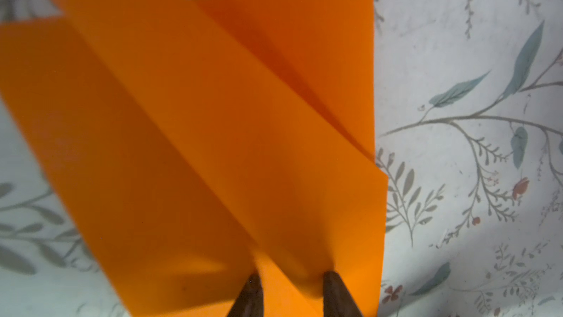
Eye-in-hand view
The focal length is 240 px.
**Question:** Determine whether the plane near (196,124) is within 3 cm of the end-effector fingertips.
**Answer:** No

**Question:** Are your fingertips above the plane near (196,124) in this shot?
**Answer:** No

